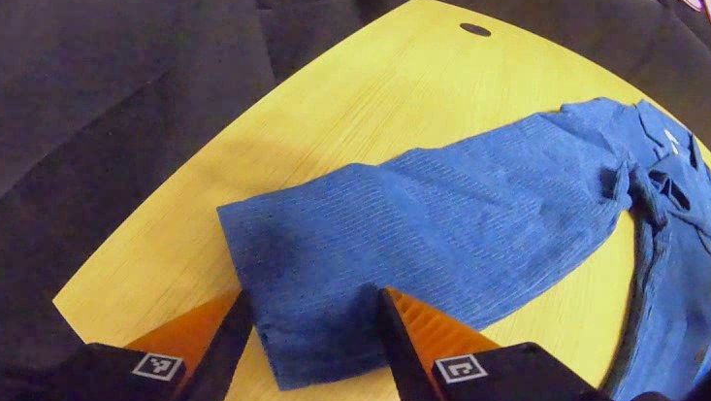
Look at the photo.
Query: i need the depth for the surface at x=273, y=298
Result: 14.6 cm
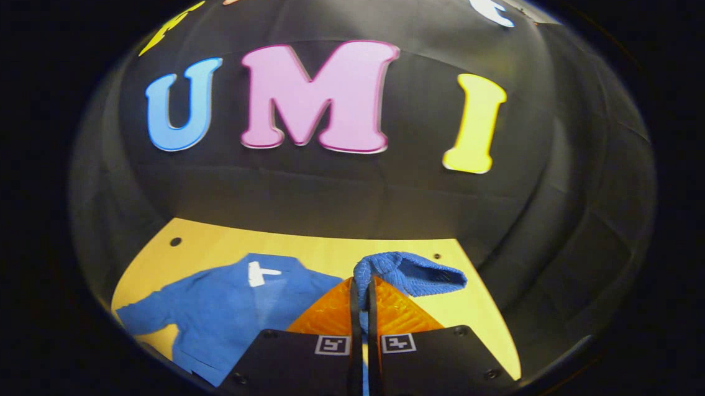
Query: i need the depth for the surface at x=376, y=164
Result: 47.0 cm
